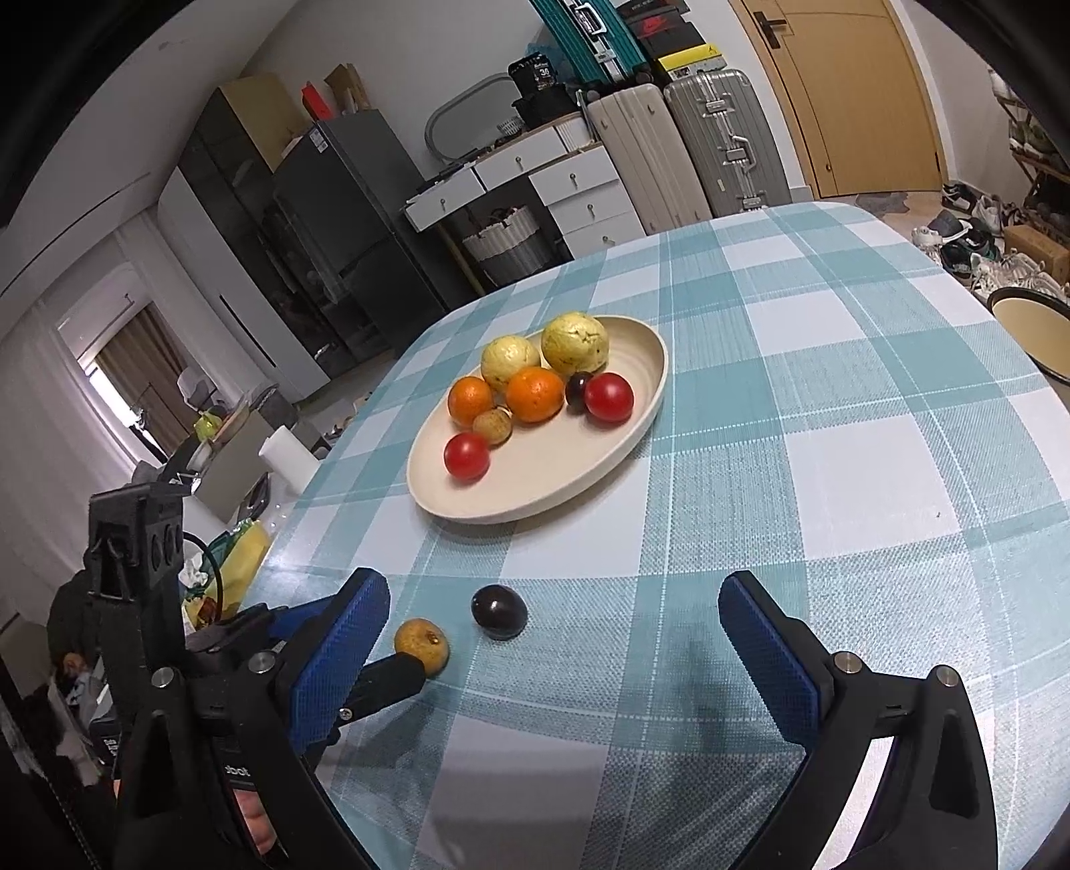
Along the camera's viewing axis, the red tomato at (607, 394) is 235 mm out.
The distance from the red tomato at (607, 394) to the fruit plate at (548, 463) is 56 mm.
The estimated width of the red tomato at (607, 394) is 30 mm.
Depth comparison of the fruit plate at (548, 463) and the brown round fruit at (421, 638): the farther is the fruit plate.
